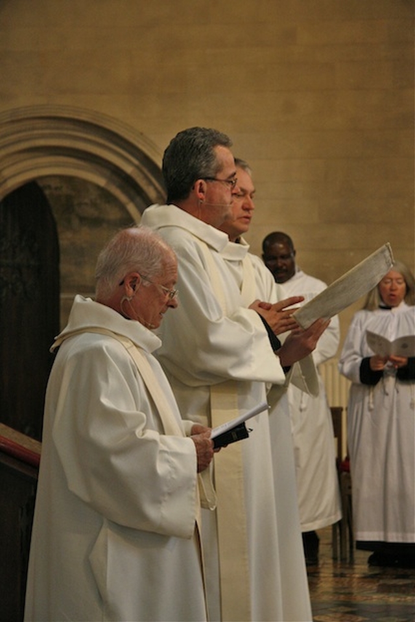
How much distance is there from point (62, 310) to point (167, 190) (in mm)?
12505

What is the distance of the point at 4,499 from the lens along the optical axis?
715 centimetres

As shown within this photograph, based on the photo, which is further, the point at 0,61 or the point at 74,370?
the point at 0,61

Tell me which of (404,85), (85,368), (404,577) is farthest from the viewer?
(404,85)

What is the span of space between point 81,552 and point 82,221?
15.5m

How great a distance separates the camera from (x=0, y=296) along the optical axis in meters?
21.6

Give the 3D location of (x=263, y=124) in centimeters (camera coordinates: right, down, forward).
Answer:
(56, -187, 2011)

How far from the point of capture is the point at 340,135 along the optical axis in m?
20.0

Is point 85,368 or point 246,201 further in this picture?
point 246,201

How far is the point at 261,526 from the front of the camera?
806 cm

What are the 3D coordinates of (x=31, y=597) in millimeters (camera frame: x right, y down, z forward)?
(-529, 860, 6018)

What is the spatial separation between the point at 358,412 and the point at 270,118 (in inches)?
230

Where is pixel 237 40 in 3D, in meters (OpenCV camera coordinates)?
(0.30, -2.73, 20.16)

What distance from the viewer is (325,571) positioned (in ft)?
45.7

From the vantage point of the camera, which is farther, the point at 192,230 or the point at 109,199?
the point at 109,199

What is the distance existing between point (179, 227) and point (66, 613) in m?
2.73

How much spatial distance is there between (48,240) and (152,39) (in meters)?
2.66

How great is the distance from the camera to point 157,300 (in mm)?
6248

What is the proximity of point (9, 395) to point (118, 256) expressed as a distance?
15790mm

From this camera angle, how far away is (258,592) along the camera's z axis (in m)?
7.96

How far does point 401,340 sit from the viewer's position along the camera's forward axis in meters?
14.2

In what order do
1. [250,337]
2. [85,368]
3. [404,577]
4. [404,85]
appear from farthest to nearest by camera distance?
[404,85] > [404,577] > [250,337] > [85,368]

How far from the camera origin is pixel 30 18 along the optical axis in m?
20.5
